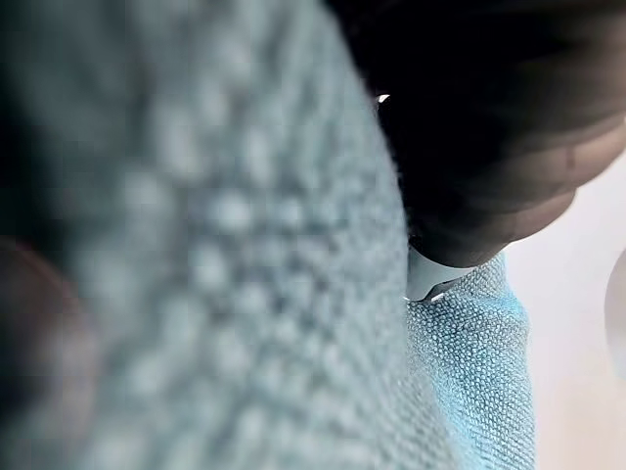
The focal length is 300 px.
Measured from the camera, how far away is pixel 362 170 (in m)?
0.076

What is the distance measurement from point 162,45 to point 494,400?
0.123 m

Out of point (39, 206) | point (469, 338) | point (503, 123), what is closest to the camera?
point (39, 206)

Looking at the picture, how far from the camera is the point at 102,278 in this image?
4.6cm

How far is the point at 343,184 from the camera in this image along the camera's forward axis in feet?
0.240

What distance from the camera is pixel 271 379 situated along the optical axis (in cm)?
6.0

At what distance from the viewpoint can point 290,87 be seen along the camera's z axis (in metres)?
0.062

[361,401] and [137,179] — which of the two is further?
[361,401]

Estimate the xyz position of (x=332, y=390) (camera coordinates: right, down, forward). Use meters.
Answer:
(0.003, 0.031, 0.069)

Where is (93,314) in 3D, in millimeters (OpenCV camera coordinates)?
(-33, 9, 45)

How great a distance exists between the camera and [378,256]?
0.275ft

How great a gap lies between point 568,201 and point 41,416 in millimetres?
105

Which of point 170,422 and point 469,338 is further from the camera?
point 469,338

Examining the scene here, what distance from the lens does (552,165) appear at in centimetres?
6.4

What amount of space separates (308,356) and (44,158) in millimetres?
56

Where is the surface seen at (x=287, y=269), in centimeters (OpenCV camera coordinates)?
(-0.7, 0.4, 6.4)

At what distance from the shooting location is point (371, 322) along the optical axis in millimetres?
81

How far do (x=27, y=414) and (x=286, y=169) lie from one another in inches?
2.18

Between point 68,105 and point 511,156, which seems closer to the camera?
point 68,105

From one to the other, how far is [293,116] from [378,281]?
0.047 meters

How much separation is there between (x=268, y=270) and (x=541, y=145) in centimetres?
6.1

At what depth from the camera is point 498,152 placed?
0.065 m

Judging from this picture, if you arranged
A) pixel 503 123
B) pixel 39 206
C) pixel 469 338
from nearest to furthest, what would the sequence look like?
pixel 39 206 < pixel 503 123 < pixel 469 338
